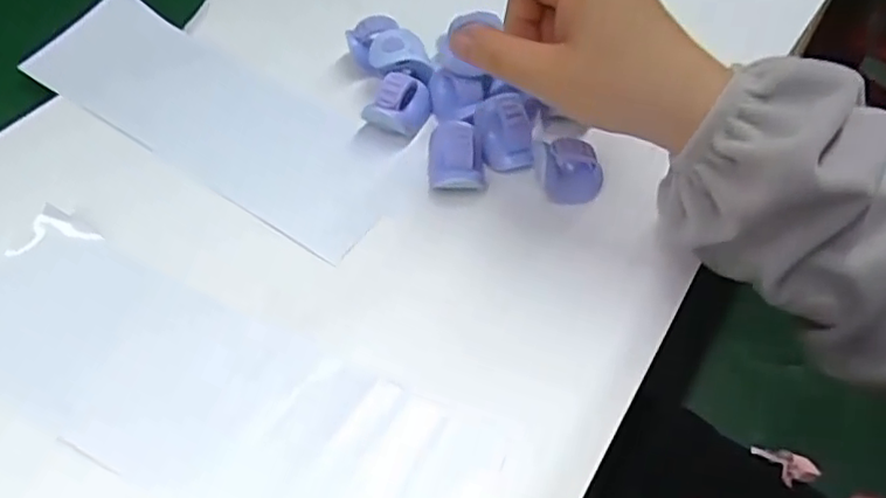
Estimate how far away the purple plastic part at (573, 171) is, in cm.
37.2
